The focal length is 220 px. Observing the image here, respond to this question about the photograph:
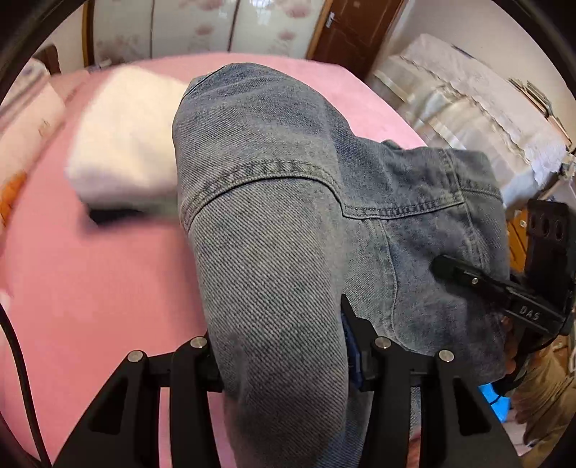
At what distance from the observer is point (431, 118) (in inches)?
41.36

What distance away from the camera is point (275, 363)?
0.06 meters

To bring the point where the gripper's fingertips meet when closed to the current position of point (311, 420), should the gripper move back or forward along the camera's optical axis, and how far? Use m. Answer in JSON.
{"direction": "back", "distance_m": 0.076}

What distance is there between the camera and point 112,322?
10.53 inches

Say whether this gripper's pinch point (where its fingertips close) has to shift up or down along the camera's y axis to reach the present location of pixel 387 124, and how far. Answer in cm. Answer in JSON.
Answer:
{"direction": "up", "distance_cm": 55.1}

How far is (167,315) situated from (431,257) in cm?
36.1

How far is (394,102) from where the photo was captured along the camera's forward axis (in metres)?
1.35

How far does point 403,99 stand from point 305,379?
1.86 meters

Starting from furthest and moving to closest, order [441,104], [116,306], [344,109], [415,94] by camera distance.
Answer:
[415,94] → [441,104] → [344,109] → [116,306]

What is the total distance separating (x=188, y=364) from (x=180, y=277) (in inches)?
12.31

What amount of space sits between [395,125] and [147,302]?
3.527ft

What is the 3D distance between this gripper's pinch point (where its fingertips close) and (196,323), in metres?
0.24

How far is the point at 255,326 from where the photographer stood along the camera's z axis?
6.5 centimetres

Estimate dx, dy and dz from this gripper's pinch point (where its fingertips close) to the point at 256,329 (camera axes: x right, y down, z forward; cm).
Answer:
(-0.9, -0.9, -6.6)

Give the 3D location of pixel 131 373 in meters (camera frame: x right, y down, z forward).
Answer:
(-0.051, 0.042, 0.050)

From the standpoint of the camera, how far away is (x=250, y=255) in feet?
0.23

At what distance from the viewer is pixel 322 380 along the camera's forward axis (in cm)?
6.1

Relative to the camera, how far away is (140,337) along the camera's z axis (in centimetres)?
27.3

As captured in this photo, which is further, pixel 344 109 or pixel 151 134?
pixel 344 109

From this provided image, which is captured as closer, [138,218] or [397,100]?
[138,218]

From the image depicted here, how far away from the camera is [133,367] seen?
0.175 feet

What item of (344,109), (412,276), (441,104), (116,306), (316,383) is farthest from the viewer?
(441,104)

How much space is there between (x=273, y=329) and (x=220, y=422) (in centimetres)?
30.4

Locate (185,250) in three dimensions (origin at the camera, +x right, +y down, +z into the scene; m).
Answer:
(-0.180, 0.010, 0.363)

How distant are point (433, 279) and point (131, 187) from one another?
41.1 centimetres

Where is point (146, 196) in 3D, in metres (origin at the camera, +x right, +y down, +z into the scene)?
(-0.228, -0.079, 0.303)

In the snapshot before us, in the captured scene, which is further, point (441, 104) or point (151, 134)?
point (441, 104)
